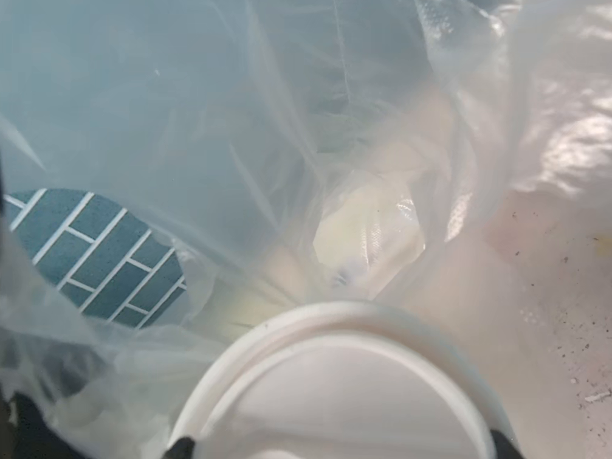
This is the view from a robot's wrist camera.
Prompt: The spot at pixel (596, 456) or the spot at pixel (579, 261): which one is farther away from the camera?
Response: The spot at pixel (579, 261).

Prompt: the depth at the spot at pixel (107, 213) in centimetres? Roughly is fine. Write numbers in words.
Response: Fifty-two centimetres.

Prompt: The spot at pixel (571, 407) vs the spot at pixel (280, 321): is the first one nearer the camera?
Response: No.

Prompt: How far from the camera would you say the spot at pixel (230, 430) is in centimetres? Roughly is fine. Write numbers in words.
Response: Nine centimetres.

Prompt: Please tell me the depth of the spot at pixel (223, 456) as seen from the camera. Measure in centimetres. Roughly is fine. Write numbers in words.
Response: Nine centimetres.

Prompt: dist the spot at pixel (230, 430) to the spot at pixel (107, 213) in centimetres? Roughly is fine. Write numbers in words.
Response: Forty-nine centimetres.

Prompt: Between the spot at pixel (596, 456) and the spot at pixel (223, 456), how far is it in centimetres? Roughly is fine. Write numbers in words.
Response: Twenty-seven centimetres.

